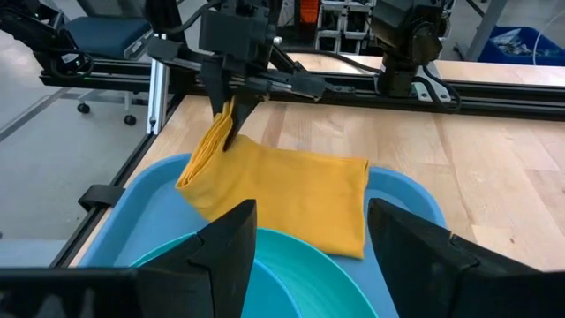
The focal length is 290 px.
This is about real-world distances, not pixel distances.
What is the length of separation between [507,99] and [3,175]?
2.141 meters

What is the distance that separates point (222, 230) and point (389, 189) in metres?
0.300

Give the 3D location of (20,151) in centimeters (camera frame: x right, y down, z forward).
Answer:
(-152.5, -5.3, 163.6)

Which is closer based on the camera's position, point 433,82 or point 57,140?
point 433,82

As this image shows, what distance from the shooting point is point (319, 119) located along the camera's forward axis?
450mm

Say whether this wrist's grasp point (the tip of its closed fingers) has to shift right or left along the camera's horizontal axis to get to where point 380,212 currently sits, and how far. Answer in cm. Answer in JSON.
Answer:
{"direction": "right", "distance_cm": 2.1}

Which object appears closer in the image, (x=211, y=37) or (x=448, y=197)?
(x=211, y=37)

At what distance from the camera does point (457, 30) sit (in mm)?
2646

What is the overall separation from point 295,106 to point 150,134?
0.232 m

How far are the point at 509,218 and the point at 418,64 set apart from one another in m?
0.230

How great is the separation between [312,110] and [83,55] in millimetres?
449

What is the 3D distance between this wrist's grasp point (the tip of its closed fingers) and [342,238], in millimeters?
203

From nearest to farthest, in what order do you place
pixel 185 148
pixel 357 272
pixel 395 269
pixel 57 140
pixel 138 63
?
pixel 395 269
pixel 357 272
pixel 185 148
pixel 138 63
pixel 57 140

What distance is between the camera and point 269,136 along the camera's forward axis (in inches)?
16.65

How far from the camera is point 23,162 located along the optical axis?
1573 mm

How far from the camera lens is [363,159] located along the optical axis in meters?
0.361

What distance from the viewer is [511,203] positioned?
13.09 inches

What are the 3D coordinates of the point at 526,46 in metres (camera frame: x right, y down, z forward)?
(1.886, -0.886, 2.187)

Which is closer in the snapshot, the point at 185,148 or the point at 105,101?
the point at 185,148

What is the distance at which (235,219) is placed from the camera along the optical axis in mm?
85

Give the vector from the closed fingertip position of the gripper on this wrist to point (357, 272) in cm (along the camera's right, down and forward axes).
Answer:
(6.2, 9.1, 16.9)

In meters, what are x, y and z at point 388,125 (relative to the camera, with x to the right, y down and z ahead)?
(0.162, -0.053, 0.436)

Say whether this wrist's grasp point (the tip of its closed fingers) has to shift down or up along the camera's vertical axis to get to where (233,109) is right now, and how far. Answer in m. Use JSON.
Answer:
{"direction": "up", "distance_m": 0.074}

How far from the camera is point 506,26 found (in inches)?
90.32

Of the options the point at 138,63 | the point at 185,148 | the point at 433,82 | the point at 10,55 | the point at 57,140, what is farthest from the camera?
the point at 10,55

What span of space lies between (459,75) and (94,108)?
7.010 feet

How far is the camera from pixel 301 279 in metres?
0.264
